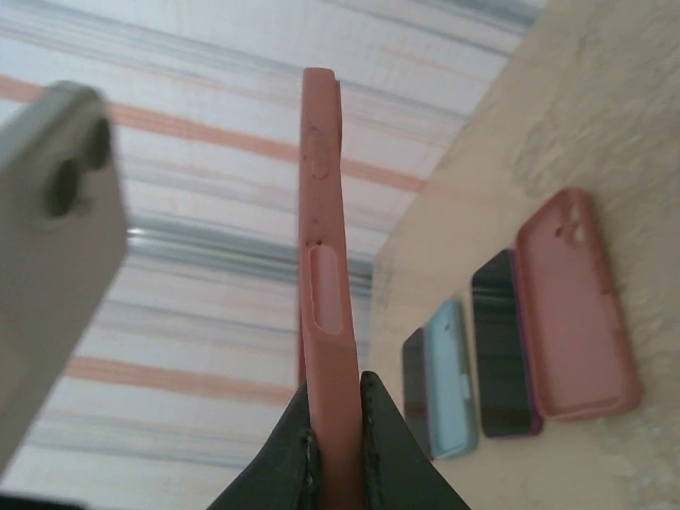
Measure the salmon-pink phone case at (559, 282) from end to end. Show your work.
Real size ≈ 15.2 cm
Endpoints: (541, 207), (593, 415)
Size in the image = √((593 - 541)² + (415 - 207)²) = 214 px
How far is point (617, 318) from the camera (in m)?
0.240
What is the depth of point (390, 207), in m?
0.684
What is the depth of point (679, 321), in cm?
20.7
